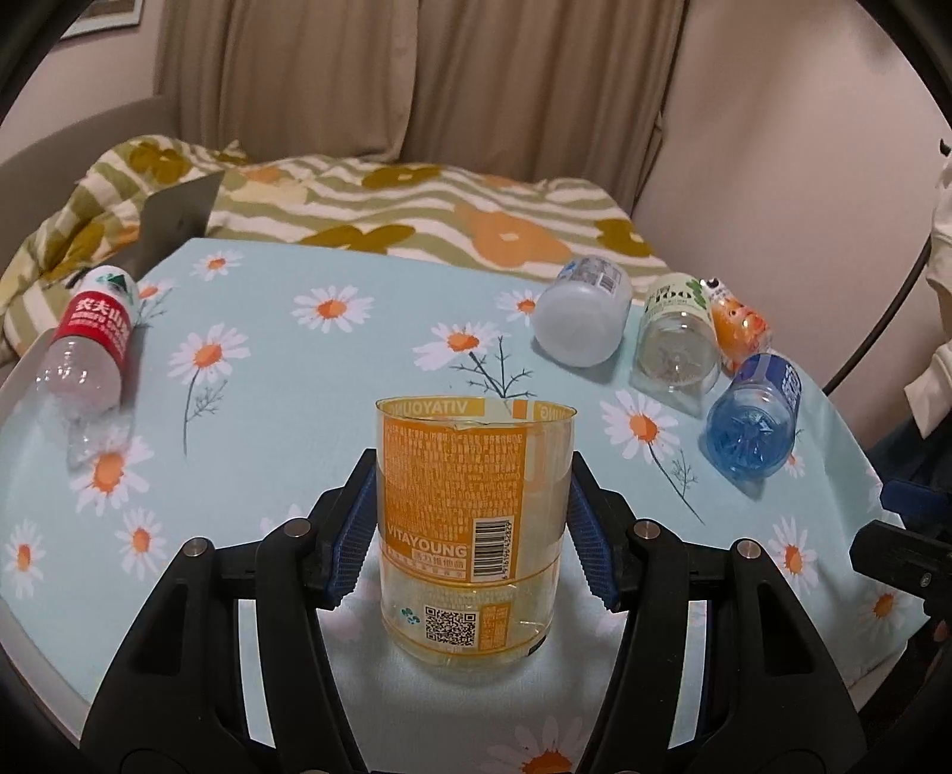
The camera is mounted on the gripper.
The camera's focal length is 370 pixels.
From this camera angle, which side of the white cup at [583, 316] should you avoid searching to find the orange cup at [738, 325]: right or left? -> left
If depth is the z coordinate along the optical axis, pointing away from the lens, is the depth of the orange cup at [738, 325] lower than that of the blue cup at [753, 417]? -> no
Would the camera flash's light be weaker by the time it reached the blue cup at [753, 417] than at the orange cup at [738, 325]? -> no
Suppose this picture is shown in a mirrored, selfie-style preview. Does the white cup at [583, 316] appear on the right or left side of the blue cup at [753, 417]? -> right
